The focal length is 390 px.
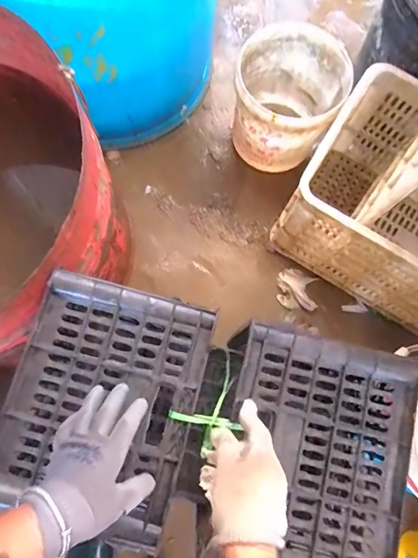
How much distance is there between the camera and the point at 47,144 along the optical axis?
99.2cm

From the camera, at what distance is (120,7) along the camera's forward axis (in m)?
0.625

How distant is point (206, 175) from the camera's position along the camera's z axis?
3.316ft

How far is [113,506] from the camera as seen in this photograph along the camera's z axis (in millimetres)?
377

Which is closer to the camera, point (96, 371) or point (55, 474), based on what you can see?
point (55, 474)

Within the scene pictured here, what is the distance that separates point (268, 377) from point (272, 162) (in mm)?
627

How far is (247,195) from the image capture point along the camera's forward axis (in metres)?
0.998

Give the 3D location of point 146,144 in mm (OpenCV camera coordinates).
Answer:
(-163, -352, 1025)

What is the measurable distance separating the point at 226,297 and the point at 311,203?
313 mm

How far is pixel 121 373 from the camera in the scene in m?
0.487

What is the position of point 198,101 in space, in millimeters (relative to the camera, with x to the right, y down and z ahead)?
(-29, -475, 1051)

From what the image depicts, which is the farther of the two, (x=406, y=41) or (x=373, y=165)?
(x=373, y=165)

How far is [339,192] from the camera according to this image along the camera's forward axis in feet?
3.345

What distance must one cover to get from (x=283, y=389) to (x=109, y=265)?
17.41 inches

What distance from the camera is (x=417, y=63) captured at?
2.565 feet

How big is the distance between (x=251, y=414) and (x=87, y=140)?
0.429 m

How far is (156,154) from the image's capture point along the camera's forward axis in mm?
1022

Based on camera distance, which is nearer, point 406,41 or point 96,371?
point 96,371

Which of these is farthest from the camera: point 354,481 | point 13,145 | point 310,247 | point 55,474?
point 13,145

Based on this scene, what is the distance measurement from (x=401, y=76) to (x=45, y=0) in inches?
26.24

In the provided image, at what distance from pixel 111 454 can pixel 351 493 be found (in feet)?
0.954

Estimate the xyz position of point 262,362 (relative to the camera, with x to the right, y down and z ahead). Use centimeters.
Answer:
(6.7, 10.5, 49.4)

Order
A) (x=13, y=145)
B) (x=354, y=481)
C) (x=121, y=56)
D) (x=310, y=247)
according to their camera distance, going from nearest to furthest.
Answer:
1. (x=354, y=481)
2. (x=121, y=56)
3. (x=310, y=247)
4. (x=13, y=145)
